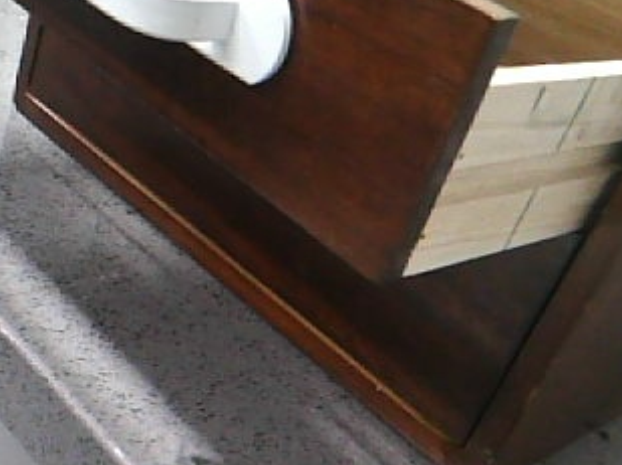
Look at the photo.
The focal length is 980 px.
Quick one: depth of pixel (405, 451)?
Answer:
~0.408 meters
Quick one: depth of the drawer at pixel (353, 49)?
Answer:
~0.272 meters
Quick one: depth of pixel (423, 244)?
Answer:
~0.280 meters
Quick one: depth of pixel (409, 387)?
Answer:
~0.405 meters
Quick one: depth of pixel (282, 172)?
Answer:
~0.295 meters
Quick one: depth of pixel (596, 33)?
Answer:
~0.356 meters
